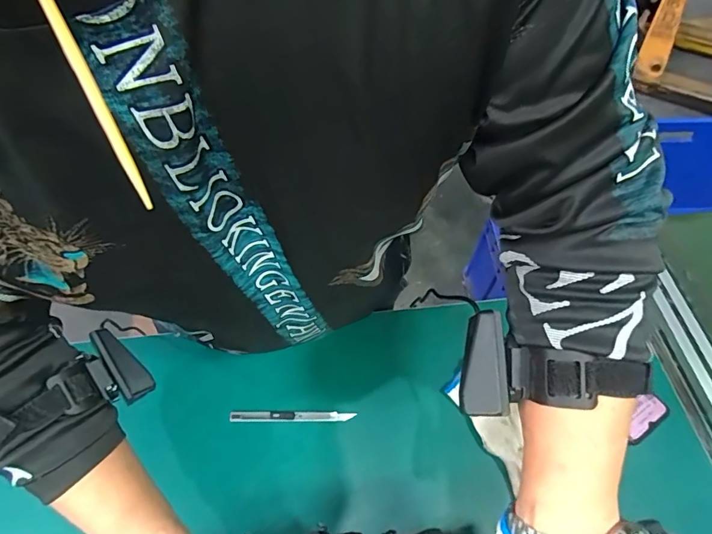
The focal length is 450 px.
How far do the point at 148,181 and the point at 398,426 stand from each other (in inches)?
17.69

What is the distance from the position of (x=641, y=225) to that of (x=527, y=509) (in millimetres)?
182

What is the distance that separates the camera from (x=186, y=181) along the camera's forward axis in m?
0.198

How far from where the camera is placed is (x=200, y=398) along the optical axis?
0.565 metres

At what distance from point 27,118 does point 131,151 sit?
0.117ft

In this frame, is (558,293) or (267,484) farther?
(267,484)

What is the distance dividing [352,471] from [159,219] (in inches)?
16.43

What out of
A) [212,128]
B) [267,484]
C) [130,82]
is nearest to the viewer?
[130,82]

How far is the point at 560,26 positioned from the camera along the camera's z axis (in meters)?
0.200

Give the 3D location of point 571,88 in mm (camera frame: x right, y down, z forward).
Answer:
(104, -86, 217)

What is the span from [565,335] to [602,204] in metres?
0.080

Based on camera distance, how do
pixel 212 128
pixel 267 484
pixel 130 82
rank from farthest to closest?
1. pixel 267 484
2. pixel 212 128
3. pixel 130 82

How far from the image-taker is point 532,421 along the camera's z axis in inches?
11.24

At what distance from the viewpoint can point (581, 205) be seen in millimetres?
255

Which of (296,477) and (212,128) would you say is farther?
(296,477)

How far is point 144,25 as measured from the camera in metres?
0.151

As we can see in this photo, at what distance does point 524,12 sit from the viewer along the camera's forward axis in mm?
190

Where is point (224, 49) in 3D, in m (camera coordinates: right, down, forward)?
(-0.048, -0.080, 0.166)

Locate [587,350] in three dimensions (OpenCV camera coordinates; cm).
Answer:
(13.8, 5.0, 26.7)

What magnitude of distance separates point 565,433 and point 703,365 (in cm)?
43.9

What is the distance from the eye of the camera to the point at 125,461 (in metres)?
0.362

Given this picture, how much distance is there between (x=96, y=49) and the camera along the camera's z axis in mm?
153

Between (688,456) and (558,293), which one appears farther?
(688,456)
